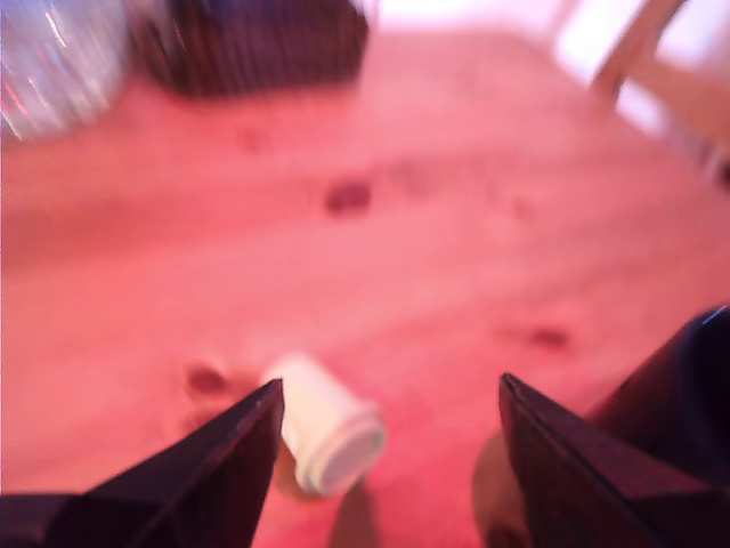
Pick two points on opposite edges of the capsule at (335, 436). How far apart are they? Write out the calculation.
Physical size ~ 4.7 cm
Edge pixels: (306, 353), (353, 487)
Size in the image = sqrt((353 - 306)**2 + (487 - 353)**2) = 142 px
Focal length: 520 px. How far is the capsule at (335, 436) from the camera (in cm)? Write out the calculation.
Depth = focal length * physical size / size in the image = 520 * 4.7 / 142 = 17.2 cm
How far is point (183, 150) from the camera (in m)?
0.28
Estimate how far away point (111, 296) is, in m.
0.21
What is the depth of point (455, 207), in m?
0.29
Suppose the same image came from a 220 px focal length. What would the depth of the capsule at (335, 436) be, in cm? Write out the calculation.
Depth = focal length * physical size / size in the image = 220 * 4.7 / 142 = 7.3 cm
